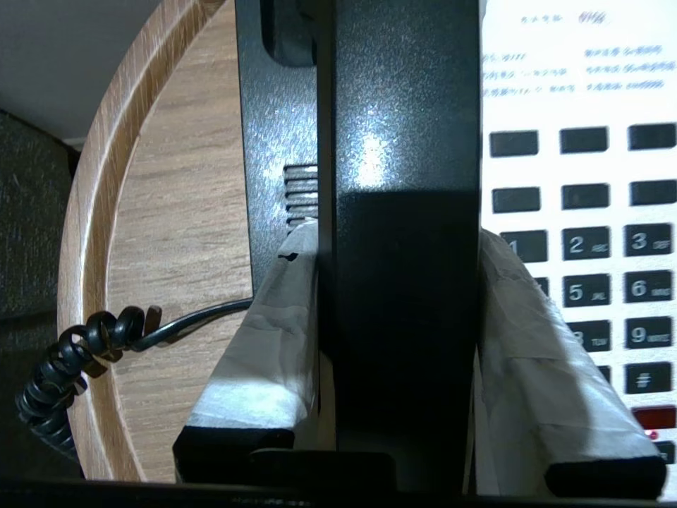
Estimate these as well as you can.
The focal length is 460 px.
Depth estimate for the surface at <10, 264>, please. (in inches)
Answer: 21.0
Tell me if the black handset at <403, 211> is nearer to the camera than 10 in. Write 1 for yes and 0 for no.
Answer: 1
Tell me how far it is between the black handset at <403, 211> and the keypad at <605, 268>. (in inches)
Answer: 3.9
